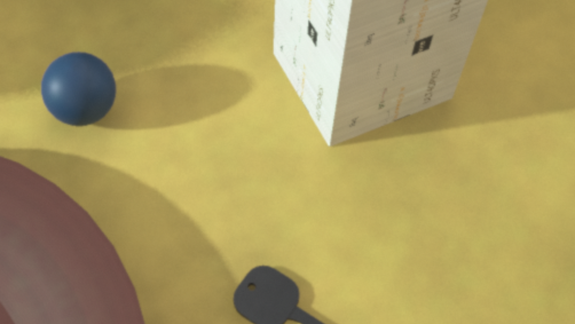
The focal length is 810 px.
Prompt: Need depth of pixel (62, 198) from the camera.
A. 71.2 centimetres B. 130.3 centimetres C. 238.8 centimetres D. 38.8 centimetres
Response: D

Prompt: What's the distance from my viewpoint to the key @ (281, 306)?
A. 115.9 centimetres B. 22.2 centimetres C. 66.8 centimetres D. 38.5 centimetres
Response: D

Prompt: Could you work out the distance between the key @ (281, 306) and the ball @ (78, 88)?
A. 5.0 centimetres B. 14.9 centimetres C. 25.7 centimetres D. 8.6 centimetres
Response: B

